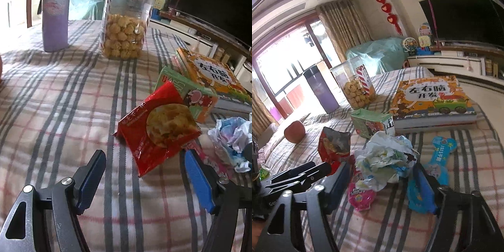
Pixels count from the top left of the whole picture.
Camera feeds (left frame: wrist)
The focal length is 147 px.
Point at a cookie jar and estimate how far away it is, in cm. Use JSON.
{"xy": [126, 29], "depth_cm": 23.0}
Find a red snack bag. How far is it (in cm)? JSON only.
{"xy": [158, 133], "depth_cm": 12.6}
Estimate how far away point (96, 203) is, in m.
0.102
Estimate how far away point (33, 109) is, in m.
0.148
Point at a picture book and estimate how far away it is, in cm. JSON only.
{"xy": [213, 74], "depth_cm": 26.9}
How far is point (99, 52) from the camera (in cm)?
27.3
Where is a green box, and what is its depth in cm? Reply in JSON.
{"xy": [188, 91], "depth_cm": 18.2}
